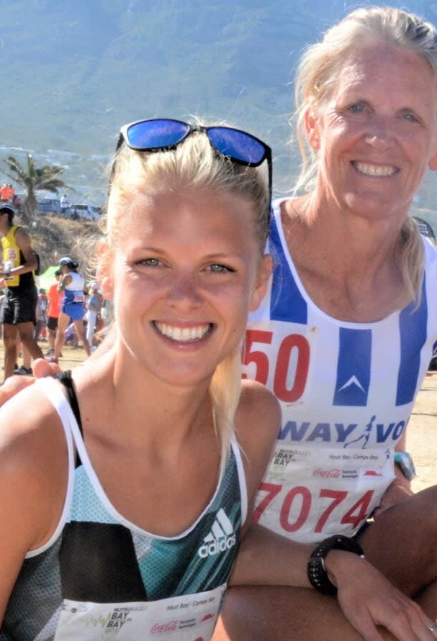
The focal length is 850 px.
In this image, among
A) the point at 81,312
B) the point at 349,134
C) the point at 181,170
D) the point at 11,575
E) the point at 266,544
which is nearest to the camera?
the point at 11,575

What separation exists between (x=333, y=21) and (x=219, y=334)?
1.78 m

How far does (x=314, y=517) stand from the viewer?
2.58 m

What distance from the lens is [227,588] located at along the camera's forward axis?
2208mm

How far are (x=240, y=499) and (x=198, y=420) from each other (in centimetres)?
22

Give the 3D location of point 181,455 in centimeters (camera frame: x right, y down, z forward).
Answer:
(-9, 32, 200)

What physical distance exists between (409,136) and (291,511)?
1213mm

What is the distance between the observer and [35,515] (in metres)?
1.60

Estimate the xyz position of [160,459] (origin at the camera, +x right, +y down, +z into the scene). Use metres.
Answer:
(-0.13, 0.32, 1.95)

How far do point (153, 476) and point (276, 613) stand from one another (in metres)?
0.55

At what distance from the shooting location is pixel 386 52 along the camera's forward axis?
2.65 meters

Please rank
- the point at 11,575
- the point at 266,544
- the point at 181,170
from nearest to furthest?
the point at 11,575
the point at 181,170
the point at 266,544

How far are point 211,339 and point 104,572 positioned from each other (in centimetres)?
53

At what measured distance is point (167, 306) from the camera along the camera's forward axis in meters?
1.80

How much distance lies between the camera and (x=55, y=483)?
1642 mm

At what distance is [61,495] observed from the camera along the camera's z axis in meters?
1.66

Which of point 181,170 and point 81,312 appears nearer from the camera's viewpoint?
point 181,170

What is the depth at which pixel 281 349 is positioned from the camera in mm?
2582

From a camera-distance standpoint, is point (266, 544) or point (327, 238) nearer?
point (266, 544)

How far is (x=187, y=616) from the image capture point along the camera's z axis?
6.15ft

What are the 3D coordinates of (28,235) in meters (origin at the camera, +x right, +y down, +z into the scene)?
(-2.37, -1.06, 10.66)

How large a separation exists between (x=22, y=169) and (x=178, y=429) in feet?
190

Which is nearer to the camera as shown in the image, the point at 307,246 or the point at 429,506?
the point at 429,506
